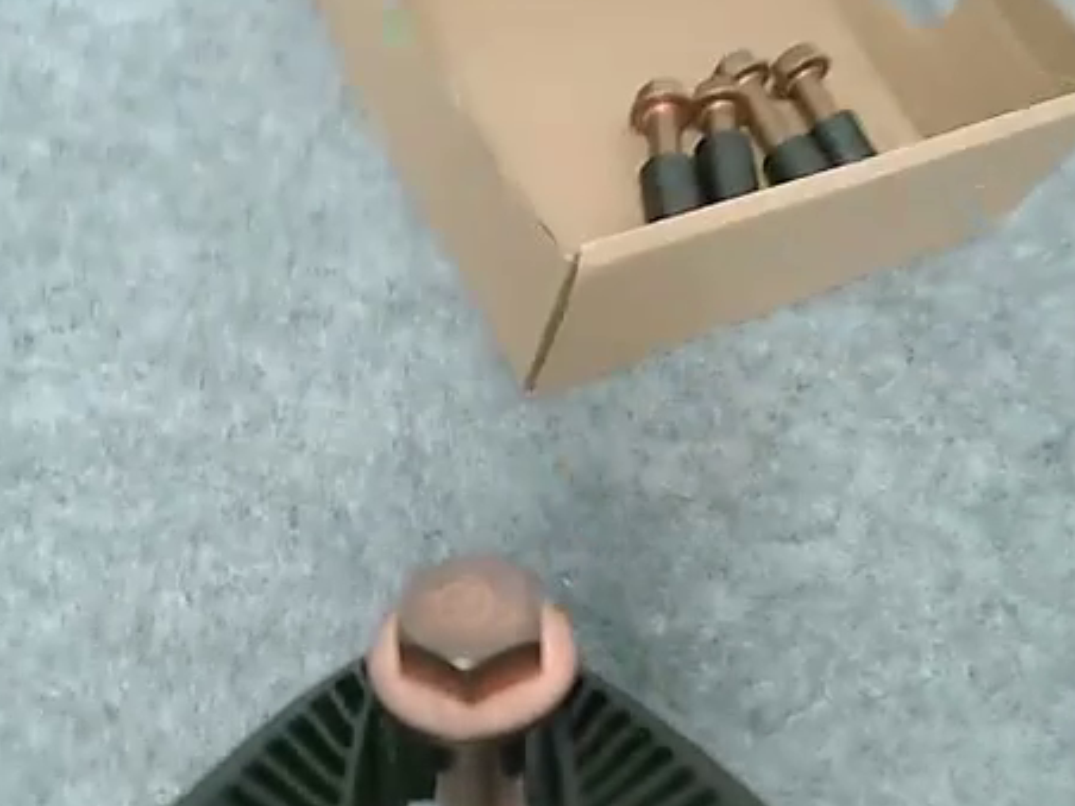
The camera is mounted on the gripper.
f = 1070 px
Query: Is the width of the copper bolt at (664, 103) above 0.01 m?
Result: Yes
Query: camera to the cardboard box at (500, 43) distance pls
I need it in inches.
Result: I'd say 14.2 in.
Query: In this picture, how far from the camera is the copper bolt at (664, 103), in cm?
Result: That's 34.8 cm.
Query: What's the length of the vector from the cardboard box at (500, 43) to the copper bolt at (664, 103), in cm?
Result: I'd say 6.0 cm.
